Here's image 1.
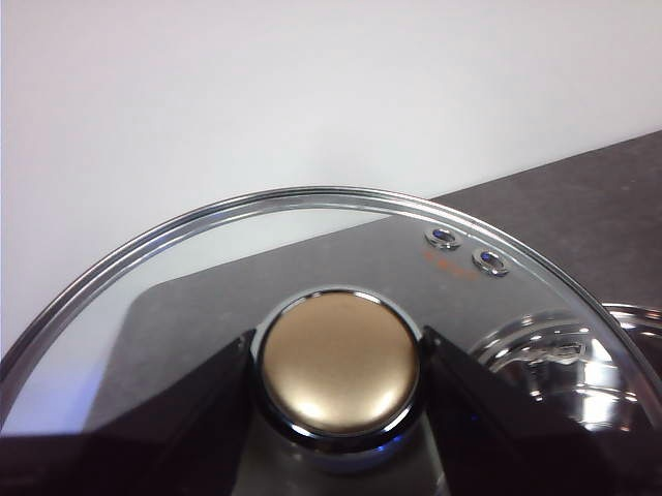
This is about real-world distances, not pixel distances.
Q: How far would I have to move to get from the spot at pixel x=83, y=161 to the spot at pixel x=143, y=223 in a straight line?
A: 128 mm
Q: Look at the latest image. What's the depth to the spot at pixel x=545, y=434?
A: 76 mm
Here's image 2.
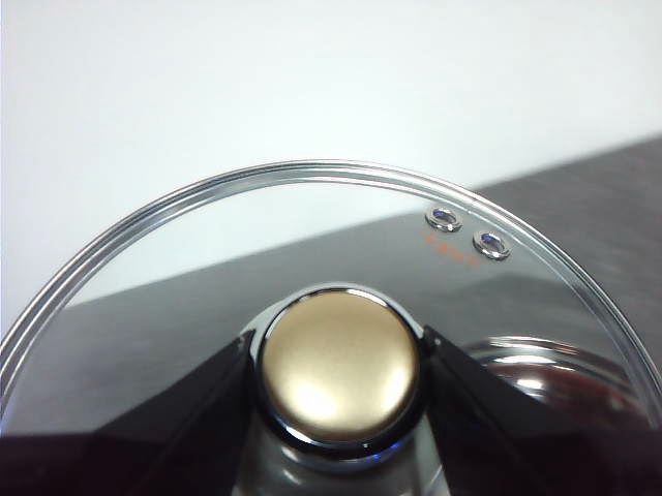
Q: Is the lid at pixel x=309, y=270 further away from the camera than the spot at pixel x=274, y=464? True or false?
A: true
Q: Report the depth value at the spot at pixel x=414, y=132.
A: 778 mm
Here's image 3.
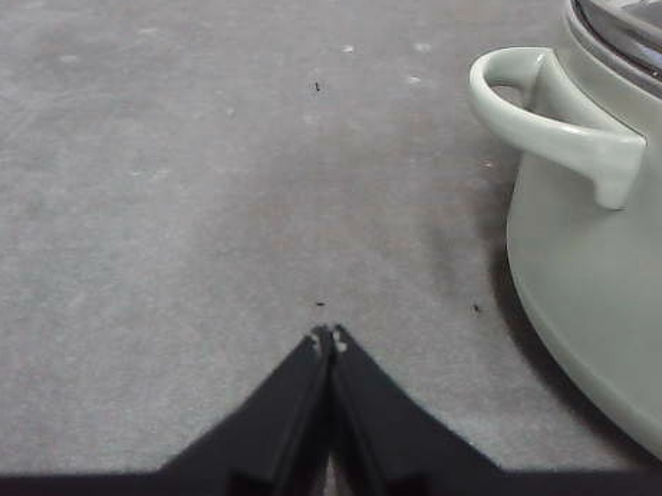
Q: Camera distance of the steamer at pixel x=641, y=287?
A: 199 mm
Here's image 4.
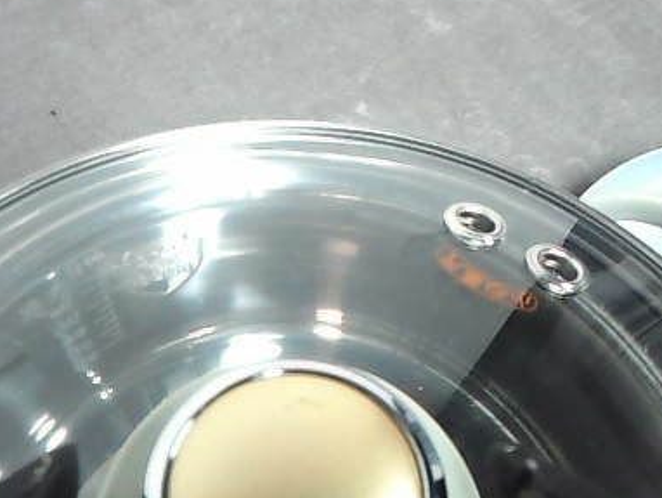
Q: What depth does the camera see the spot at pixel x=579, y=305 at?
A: 210 mm
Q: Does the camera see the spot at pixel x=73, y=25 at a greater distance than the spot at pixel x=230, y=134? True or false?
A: true
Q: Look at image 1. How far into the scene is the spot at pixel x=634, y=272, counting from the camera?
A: 600 mm
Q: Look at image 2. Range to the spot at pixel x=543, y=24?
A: 735 mm
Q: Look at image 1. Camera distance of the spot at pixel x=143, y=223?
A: 781 mm
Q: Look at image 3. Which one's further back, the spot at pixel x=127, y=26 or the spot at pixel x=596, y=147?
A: the spot at pixel x=127, y=26
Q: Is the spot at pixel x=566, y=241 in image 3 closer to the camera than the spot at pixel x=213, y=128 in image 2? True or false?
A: true
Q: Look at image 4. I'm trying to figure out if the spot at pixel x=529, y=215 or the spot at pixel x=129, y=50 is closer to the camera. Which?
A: the spot at pixel x=529, y=215
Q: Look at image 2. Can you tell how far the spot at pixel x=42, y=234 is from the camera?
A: 696 mm
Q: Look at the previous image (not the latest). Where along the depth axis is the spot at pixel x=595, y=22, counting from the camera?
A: 208 mm
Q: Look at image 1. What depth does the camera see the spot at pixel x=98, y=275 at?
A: 179 mm
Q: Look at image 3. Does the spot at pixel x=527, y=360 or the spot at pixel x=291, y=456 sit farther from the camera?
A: the spot at pixel x=527, y=360
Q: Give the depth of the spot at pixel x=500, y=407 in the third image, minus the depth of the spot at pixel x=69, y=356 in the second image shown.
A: -435 mm
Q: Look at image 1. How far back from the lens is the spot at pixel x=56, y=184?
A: 724 mm
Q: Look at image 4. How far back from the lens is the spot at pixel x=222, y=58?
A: 426 mm
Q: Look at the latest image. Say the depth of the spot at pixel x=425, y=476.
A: 123 mm
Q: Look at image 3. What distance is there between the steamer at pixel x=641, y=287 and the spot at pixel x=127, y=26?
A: 551 mm
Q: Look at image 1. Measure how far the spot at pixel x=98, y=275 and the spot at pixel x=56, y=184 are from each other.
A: 652 mm
